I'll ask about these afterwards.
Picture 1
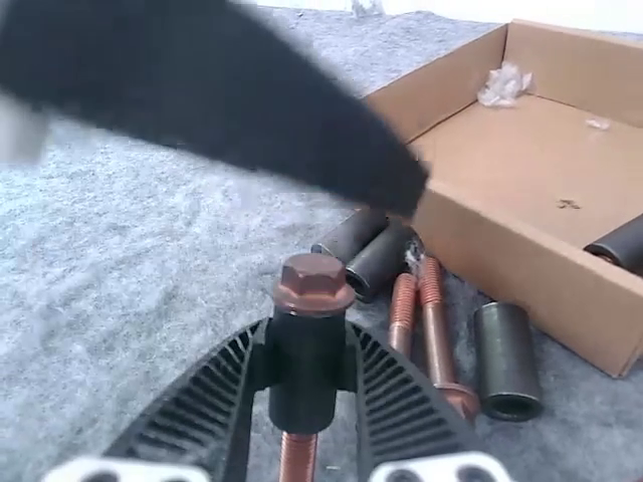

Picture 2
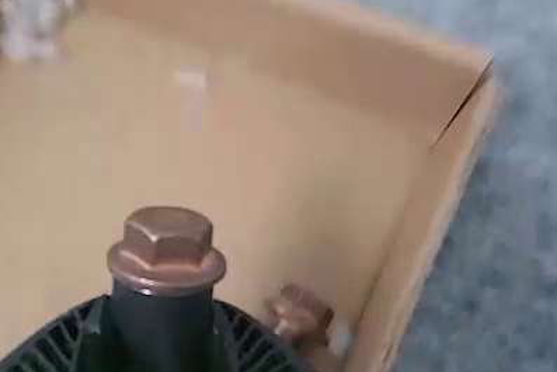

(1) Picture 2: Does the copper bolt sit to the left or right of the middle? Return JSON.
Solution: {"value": "left"}
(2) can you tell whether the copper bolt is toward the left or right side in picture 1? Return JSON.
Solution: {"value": "right"}
